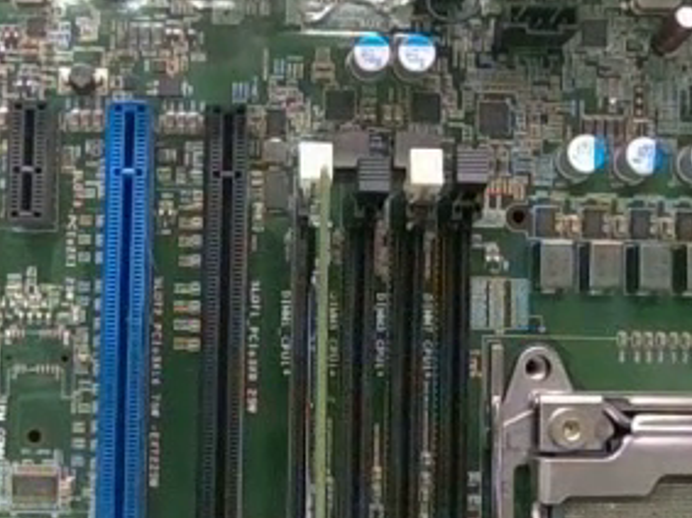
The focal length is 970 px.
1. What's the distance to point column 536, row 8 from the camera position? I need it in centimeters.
21.1 centimeters
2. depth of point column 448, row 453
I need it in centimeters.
20.4 centimeters
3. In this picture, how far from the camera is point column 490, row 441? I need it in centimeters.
20.6 centimeters
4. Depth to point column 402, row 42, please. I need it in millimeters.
205 millimeters
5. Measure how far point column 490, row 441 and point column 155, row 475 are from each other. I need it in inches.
2.8 inches
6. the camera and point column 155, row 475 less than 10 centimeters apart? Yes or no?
No
